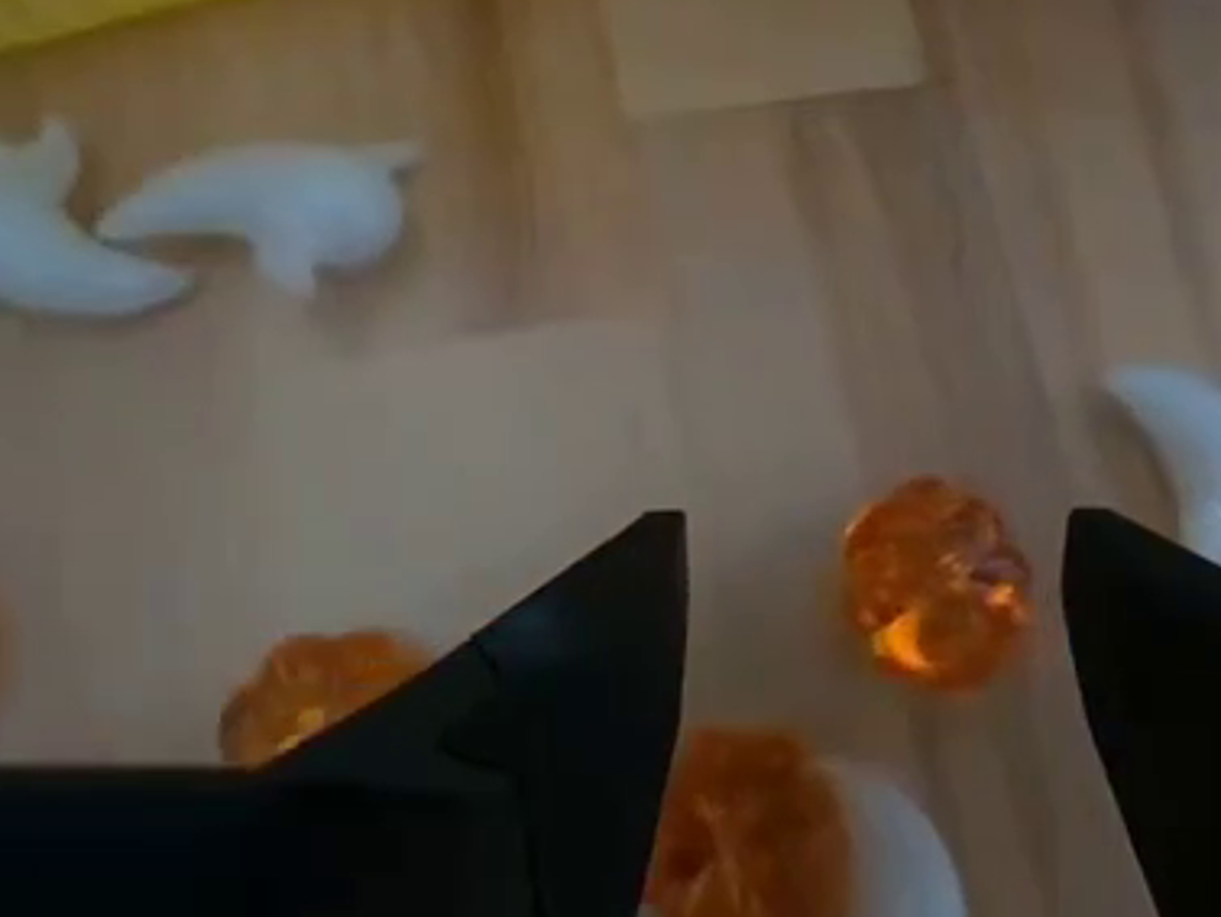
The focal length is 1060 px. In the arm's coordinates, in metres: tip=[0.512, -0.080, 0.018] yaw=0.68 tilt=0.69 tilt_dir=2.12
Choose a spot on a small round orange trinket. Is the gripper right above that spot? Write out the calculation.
Small round orange trinket: at (934, 562)
Going straight down, the gripper lands at: (852, 571)
Error right in the picture ≈ 0.009 m
Error up in the picture ≈ 0.000 m
Picture right, in the arm's axes = (cos(yaw), sin(yaw)) = (cos(0.68), sin(0.68)) = (0.778, 0.629)
Picture up, in the arm's axes = (-sin(yaw), cos(yaw)) = (-0.629, 0.778)
Move = error right × picture right + error up × picture up = 0.009 × (0.778, 0.629) + 0.000 × (-0.629, 0.778) = (0.007, 0.006) m
Goal = tip + move = (0.512, -0.080) + (0.007, 0.006) = (0.519, -0.074) m
Length of the move = √(0.007² + 0.006²) = 0.009 m
Lined up (within 0.02 m)? 0.009 < 0.02, so yes
